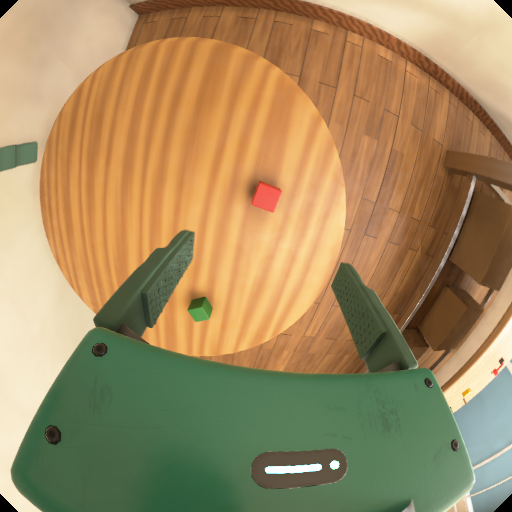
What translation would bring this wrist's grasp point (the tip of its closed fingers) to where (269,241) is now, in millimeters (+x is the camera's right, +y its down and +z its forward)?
(19, -33, 280)

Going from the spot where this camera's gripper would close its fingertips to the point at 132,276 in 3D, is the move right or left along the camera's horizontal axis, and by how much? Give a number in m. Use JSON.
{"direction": "left", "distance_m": 0.062}

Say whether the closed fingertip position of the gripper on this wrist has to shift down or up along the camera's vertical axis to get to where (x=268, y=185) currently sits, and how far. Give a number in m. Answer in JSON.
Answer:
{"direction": "up", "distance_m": 0.123}

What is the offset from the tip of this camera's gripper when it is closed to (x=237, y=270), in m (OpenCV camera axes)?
(-0.049, 0.028, 0.314)

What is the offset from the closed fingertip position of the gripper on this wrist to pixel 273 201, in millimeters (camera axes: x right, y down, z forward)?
(22, -96, 204)

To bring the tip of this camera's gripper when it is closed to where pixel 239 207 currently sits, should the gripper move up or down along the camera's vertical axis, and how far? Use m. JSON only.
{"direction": "up", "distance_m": 0.097}

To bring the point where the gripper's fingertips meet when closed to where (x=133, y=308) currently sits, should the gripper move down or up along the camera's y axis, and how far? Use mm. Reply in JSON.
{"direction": "down", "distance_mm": 17}

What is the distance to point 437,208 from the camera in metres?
0.931

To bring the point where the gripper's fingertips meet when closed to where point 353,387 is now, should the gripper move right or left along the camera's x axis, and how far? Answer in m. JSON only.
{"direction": "right", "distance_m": 0.017}

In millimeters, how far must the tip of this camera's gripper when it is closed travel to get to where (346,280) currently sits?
56

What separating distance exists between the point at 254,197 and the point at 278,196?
0.134 ft

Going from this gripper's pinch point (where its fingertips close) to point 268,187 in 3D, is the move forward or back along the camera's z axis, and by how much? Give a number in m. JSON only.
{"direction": "forward", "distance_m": 0.194}

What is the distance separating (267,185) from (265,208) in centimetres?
4.0

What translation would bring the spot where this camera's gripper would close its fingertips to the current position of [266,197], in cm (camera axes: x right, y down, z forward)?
(1.0, -10.3, 20.2)

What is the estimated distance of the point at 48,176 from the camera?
35.3 cm

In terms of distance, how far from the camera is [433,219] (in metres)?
0.965

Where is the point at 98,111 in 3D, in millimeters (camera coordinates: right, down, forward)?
(-349, -320, 294)

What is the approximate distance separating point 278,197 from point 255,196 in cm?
3.9

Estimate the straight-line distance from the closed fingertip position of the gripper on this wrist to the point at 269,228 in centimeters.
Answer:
27.4

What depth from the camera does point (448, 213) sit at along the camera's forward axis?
0.935 meters
